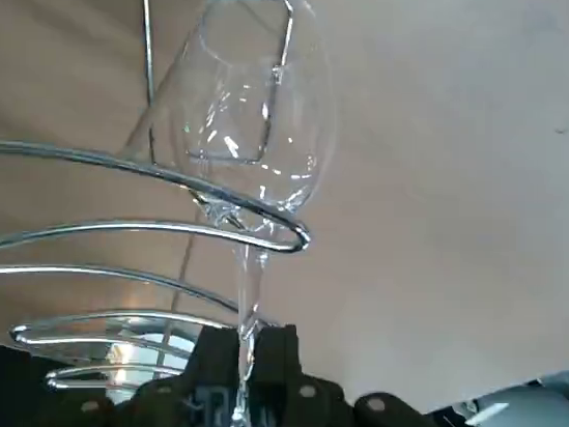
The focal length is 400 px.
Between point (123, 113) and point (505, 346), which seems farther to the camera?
point (505, 346)

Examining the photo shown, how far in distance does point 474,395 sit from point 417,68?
0.82m

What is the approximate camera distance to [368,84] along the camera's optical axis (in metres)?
0.37

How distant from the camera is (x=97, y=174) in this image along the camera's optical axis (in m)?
0.44

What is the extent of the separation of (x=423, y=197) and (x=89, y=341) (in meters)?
0.61

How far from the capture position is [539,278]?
23.07 inches

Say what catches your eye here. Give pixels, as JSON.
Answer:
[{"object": "wire goblet holder", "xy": [138, 225]}, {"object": "clear goblet", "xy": [252, 121]}]

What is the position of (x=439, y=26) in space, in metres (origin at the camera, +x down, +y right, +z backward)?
(-0.155, 0.128, -0.334)

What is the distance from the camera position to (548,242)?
1.738ft

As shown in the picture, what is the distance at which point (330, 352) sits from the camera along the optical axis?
752mm

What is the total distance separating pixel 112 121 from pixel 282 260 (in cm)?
27.9

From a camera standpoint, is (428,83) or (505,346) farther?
(505,346)

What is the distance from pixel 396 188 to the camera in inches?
18.15

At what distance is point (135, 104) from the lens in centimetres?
38.1

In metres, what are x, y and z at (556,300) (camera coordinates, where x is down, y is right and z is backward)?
(0.135, 0.423, -0.629)

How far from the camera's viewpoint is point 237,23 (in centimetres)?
32.9

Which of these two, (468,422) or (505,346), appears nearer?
(505,346)

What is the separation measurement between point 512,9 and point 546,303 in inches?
19.28
